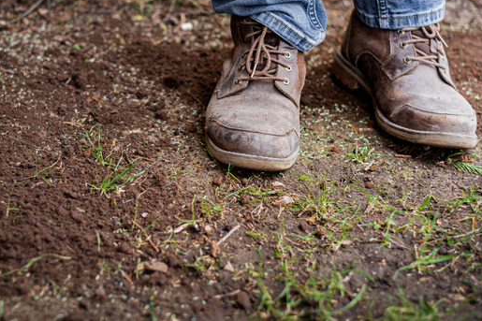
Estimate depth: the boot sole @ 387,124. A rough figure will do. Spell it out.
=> eighty-five centimetres
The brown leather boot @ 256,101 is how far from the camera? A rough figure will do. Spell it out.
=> eighty-two centimetres
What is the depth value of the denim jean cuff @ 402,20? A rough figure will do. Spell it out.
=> eighty-six centimetres
